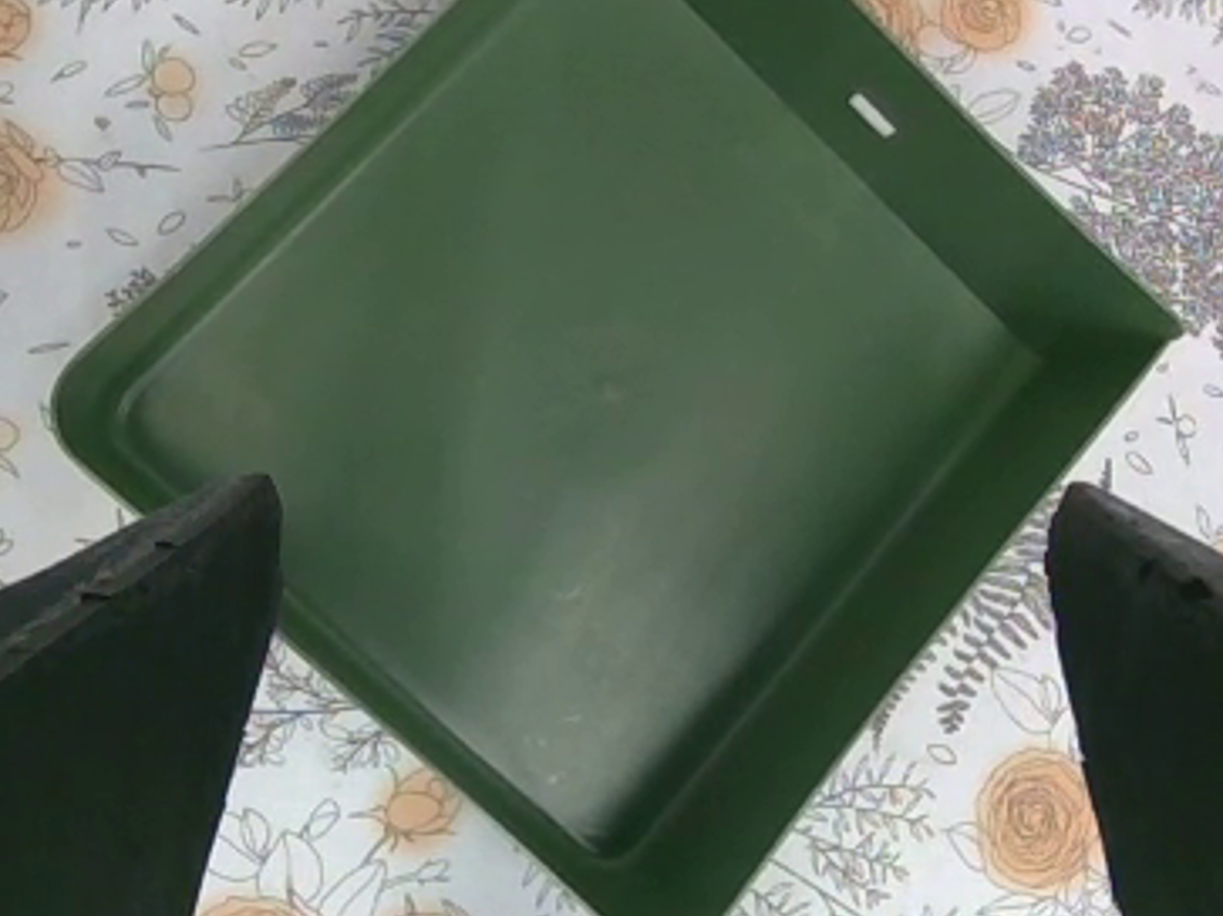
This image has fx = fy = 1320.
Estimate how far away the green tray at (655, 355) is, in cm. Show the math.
Real size ≈ 20.5 cm
Opposite edges: (350, 688), (943, 95)
Size in pixels = √((943 − 350)² + (688 − 95)²) = 839 px
Distance = focal length × real size ÷ size in pixels = 1320 × 20.5 ÷ 839 = 32.3 cm
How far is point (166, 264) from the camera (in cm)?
32.5
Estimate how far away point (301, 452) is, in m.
0.33
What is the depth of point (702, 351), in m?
0.36
